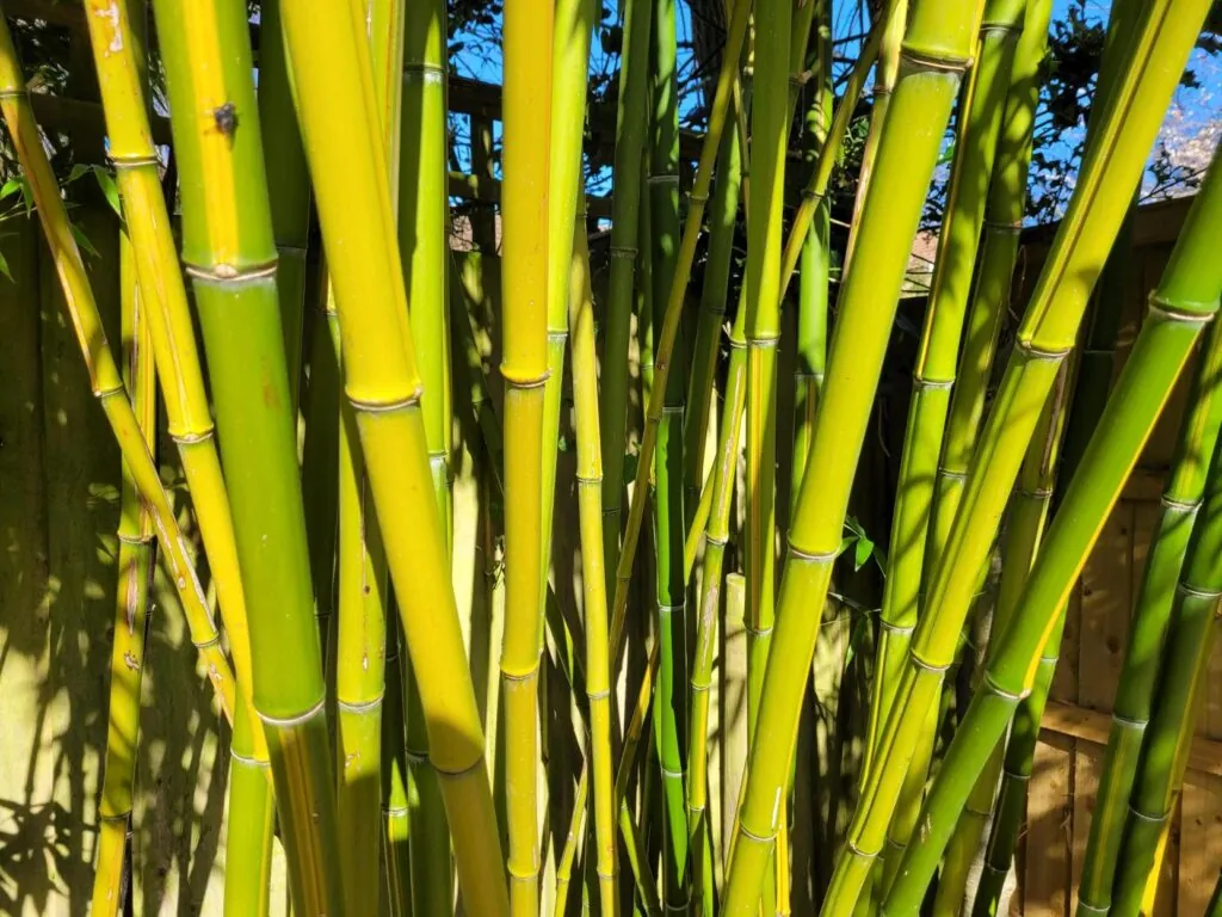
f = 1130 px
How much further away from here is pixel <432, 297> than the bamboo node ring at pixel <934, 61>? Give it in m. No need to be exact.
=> around 0.14 meters
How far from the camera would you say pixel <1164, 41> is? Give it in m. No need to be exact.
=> around 0.76 meters
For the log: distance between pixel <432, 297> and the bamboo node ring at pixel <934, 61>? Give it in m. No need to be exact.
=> around 0.42 meters
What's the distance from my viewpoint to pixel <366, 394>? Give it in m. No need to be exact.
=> around 0.72 meters
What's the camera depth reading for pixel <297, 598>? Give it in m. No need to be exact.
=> around 0.77 meters
